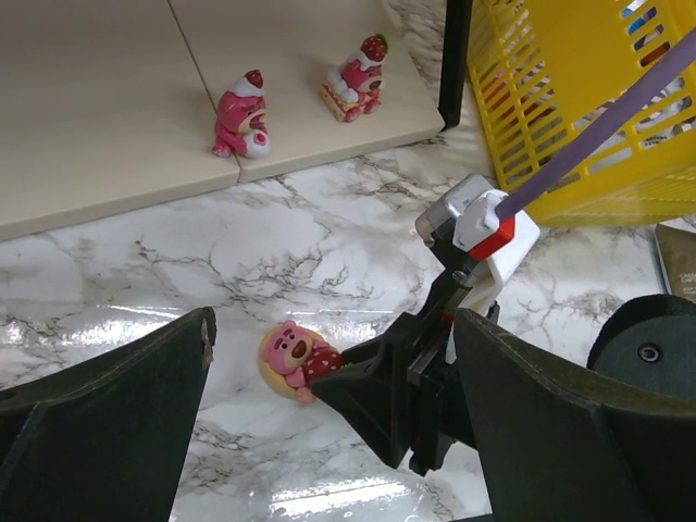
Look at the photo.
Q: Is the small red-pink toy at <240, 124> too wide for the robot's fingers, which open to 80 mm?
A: No.
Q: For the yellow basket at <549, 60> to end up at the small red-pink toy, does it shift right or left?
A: Left.
